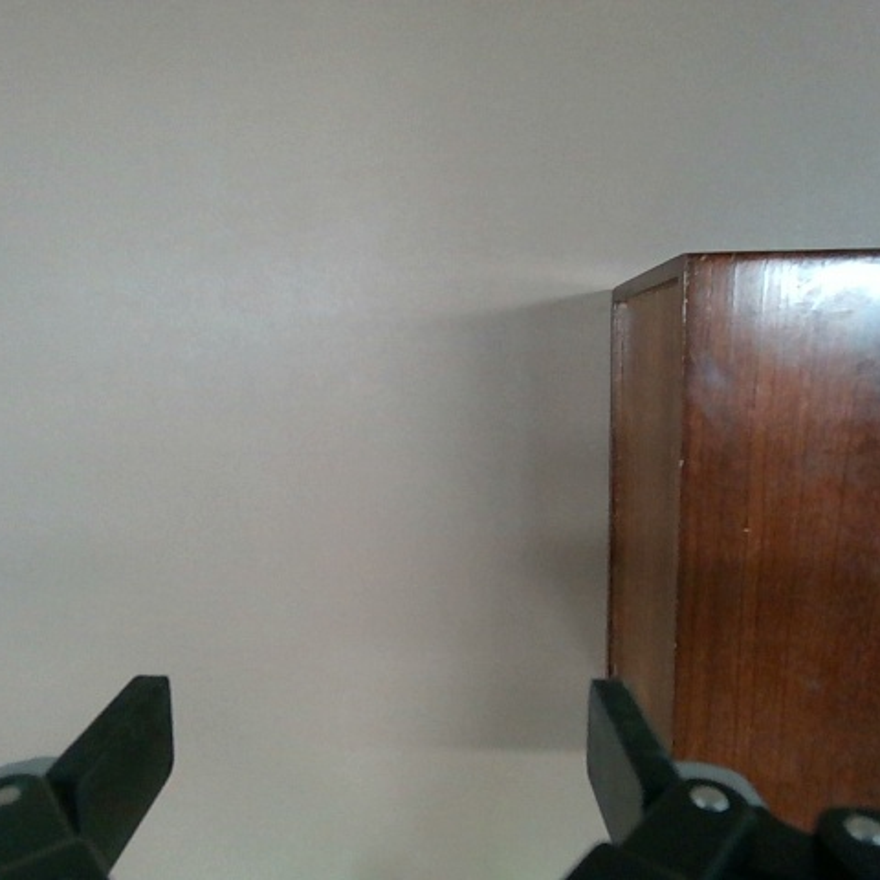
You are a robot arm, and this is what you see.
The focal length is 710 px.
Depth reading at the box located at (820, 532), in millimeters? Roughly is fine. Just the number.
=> 388
